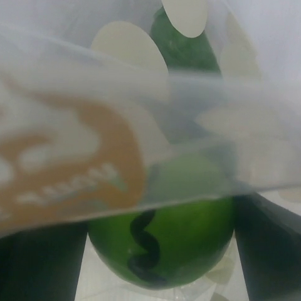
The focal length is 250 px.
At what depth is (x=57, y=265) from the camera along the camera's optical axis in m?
0.10

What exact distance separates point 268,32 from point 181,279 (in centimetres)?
16.0

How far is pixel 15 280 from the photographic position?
7.1 centimetres

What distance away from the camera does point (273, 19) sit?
15.7cm

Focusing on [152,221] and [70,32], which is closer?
[152,221]

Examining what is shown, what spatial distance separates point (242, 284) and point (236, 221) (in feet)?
0.41

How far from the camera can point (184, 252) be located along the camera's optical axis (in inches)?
3.97

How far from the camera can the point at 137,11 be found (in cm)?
15.1

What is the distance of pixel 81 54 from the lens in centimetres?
15.7

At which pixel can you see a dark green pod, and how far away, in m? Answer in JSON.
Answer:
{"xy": [181, 38], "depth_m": 0.152}

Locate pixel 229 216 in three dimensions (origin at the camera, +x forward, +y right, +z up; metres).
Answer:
(0.111, 0.037, -0.031)

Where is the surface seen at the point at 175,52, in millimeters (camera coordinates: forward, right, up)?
(154, 16, 62)

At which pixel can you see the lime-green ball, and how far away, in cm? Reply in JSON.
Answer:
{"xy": [175, 238], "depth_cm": 10.0}

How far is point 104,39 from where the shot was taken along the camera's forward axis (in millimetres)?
154

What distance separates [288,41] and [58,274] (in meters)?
0.19

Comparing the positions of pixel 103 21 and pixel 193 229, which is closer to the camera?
pixel 193 229

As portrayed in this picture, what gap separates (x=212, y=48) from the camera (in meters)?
0.16

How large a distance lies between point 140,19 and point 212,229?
0.13 meters

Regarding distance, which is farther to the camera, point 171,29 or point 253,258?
point 171,29
